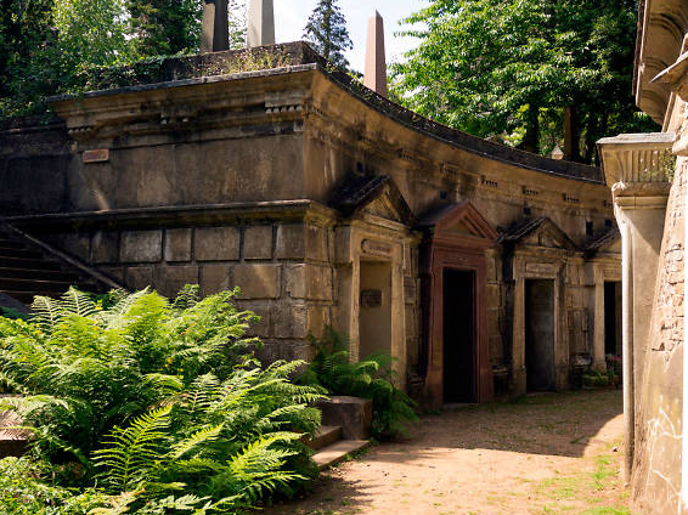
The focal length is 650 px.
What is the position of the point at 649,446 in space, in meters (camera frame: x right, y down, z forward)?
(2.26, 1.40, 4.81)

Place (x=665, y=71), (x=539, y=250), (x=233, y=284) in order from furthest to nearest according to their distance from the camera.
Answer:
(x=539, y=250) > (x=233, y=284) > (x=665, y=71)

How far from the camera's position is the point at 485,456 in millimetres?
7285

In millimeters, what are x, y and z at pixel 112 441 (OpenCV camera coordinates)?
(-1306, 1039, 3653)

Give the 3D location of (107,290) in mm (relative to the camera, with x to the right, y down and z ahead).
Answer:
(-3214, 456, 8871)

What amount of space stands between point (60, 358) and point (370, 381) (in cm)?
427

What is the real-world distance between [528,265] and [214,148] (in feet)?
24.0

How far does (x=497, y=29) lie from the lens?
18691 mm

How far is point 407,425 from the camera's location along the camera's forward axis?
9.25 m

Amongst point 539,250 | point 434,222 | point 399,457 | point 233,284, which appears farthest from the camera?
point 539,250

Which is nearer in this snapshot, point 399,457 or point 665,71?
point 665,71

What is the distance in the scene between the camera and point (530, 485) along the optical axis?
19.8ft

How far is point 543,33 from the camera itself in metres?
18.6

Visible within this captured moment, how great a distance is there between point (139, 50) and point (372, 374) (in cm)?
1112

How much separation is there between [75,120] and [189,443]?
754 centimetres

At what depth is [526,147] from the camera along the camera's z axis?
66.7ft

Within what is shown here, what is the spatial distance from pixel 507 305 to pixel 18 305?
357 inches

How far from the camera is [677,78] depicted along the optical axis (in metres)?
4.38

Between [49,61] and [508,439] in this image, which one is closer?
[508,439]

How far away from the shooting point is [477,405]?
11.7m

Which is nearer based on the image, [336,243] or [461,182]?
[336,243]

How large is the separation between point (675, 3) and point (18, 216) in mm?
9043

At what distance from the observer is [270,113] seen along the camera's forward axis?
328 inches
